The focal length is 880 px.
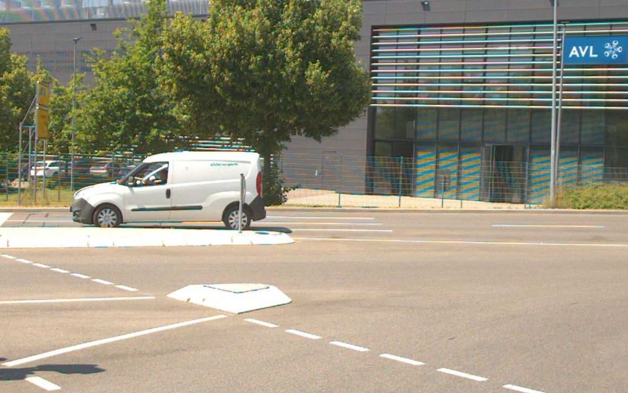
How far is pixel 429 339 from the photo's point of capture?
9197 mm

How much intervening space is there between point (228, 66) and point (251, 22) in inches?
61.7

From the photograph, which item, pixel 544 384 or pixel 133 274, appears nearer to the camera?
pixel 544 384

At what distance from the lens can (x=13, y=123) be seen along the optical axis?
34165 millimetres

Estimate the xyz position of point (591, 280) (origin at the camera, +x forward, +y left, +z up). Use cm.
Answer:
(1434, -443, -128)

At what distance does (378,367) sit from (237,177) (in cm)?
1372

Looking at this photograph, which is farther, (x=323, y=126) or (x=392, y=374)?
(x=323, y=126)

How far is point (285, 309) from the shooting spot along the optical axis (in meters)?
10.8

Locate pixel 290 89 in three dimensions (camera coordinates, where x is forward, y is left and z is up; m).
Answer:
(28.98, 0.77, 3.34)

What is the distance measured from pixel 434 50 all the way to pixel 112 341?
47.0 meters

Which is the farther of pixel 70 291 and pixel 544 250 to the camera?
pixel 544 250

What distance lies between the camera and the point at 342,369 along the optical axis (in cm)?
769

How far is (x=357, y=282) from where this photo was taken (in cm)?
1347

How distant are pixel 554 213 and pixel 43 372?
2306cm

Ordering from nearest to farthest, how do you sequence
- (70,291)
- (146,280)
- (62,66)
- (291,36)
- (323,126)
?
(70,291)
(146,280)
(291,36)
(323,126)
(62,66)

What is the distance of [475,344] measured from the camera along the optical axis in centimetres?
895

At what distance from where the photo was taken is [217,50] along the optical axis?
28.7 meters

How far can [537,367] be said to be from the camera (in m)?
8.06

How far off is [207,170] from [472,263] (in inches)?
296

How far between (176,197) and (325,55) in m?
10.4

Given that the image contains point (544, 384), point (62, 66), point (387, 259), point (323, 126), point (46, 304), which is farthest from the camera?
point (62, 66)

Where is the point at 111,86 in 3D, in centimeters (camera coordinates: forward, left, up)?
(4180, 963, 499)

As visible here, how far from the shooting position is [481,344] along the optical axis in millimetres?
8984
